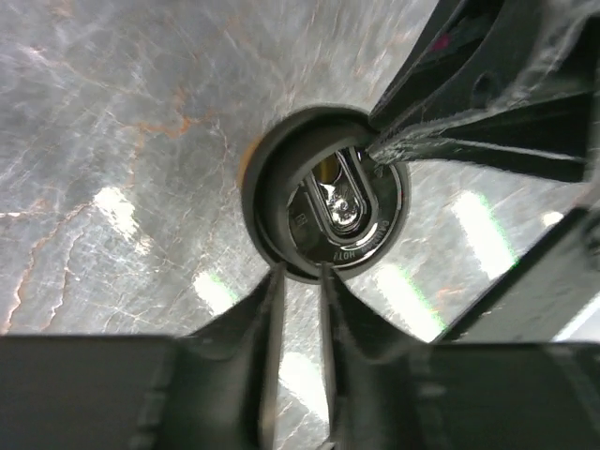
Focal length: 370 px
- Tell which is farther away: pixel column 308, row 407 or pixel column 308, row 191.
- Pixel column 308, row 407.
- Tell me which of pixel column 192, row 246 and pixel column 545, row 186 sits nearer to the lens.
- Pixel column 192, row 246.
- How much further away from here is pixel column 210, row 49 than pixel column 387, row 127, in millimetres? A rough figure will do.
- ~68 mm.
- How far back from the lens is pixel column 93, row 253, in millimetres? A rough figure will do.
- ~233 mm.
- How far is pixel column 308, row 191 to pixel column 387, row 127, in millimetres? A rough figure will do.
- ~43 mm.
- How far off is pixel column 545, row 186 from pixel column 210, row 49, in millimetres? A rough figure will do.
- ~335 mm.
